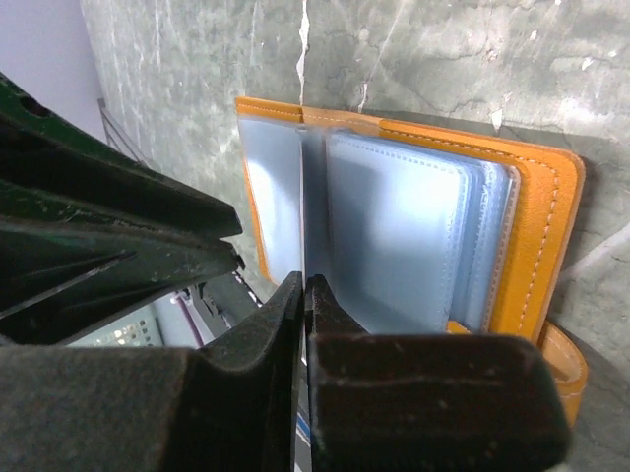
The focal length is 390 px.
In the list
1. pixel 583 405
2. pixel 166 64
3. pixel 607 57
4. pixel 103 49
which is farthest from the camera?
pixel 103 49

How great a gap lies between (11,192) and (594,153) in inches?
5.74

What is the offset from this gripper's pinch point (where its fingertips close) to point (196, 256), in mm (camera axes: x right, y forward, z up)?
(-43, -9, 8)

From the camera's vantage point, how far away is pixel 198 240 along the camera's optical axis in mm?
139

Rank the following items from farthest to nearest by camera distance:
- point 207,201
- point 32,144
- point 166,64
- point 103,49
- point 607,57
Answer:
point 103,49 > point 166,64 > point 207,201 > point 32,144 > point 607,57

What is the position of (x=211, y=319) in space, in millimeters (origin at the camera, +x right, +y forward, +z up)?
(-108, 376, -84)

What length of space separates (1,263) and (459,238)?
0.140m

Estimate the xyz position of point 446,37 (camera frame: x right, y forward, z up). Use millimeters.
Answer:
(31, 97, 49)

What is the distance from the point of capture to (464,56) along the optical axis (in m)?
0.095

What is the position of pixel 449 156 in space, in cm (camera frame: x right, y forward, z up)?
(3.1, 9.4, 1.9)

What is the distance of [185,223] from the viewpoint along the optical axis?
14.9cm

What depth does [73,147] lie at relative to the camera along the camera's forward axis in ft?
0.422

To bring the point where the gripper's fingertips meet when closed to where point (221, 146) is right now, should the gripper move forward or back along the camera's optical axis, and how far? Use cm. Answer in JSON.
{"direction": "forward", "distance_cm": 9.0}

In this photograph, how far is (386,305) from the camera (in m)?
0.127

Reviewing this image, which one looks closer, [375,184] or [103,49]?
[375,184]

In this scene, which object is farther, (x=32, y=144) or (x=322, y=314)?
(x=32, y=144)

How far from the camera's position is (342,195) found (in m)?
0.132

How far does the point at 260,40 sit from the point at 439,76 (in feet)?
0.321

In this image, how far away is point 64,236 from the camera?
12.1 cm

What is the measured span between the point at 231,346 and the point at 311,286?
5.2 centimetres

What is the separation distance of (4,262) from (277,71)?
0.122 meters

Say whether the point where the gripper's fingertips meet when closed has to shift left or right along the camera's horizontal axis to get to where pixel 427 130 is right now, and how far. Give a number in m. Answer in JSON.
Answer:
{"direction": "right", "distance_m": 0.031}

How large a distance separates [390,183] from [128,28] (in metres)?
0.338

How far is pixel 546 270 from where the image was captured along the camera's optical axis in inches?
3.40

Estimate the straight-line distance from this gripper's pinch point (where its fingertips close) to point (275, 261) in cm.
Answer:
5.4

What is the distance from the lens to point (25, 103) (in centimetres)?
13.0

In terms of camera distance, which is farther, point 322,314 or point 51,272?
point 51,272
